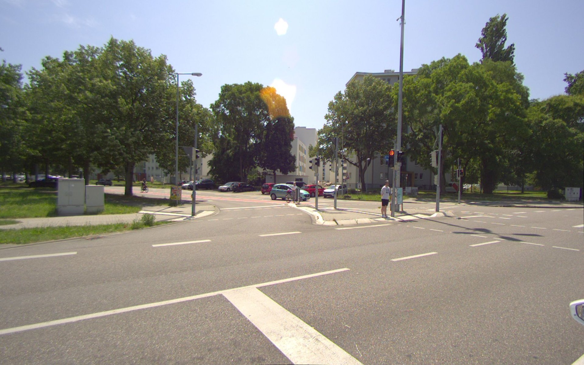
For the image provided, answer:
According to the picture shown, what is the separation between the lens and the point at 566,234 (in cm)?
904

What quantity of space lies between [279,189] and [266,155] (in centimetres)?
3342

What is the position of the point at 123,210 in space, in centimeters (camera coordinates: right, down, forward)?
(-862, 123, 1509)

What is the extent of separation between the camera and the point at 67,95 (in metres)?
20.0

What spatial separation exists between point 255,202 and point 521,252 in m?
17.7

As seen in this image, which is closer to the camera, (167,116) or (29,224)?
(29,224)

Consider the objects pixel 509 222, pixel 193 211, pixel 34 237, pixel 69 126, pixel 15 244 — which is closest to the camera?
pixel 15 244

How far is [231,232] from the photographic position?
8.95 metres

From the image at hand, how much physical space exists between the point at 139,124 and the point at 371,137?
2991 cm

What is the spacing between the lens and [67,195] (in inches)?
558

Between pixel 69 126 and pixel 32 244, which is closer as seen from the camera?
pixel 32 244

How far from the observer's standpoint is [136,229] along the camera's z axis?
372 inches

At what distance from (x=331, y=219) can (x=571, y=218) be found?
11.3 m

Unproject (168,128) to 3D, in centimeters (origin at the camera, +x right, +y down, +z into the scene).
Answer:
(-1105, -474, 2643)

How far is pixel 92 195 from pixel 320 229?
11.9 m

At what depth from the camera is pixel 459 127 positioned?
104 ft

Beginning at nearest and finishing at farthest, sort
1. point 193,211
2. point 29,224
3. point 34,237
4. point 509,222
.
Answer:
point 34,237 < point 29,224 < point 509,222 < point 193,211

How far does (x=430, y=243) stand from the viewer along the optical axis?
24.8 ft

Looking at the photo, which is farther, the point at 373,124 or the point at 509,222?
the point at 373,124

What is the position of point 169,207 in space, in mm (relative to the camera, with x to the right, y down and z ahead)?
(-6992, 1248, 16759)

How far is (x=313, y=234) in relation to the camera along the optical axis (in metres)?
8.92

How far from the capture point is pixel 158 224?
1087cm

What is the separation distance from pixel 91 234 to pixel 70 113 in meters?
17.6
